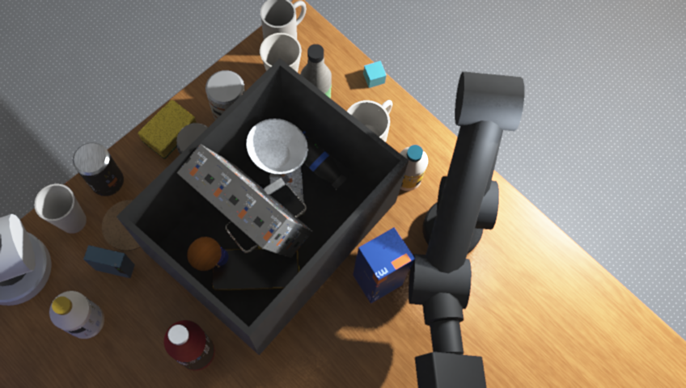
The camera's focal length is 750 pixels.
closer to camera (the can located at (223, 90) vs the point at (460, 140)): point at (460, 140)
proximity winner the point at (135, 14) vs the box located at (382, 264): box located at (382, 264)
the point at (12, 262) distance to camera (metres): 1.28
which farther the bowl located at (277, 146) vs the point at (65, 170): point at (65, 170)
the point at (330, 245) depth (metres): 1.23
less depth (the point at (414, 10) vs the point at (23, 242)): point at (23, 242)
